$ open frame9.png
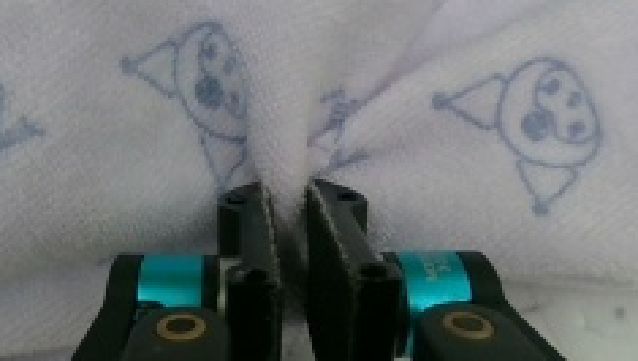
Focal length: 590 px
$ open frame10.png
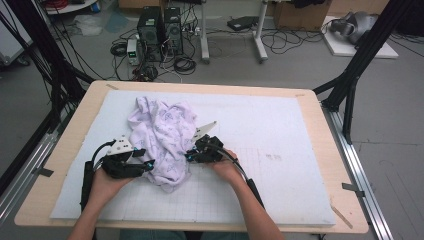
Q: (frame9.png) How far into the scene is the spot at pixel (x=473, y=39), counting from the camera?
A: The camera is 13.8 centimeters from the spot at pixel (x=473, y=39).
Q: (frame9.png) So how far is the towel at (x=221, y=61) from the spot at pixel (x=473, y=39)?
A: Estimated: 5.9 centimeters.
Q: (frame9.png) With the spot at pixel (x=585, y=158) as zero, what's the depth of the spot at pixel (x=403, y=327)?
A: Close to -3.7 centimeters.
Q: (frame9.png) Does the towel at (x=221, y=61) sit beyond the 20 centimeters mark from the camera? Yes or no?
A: No.
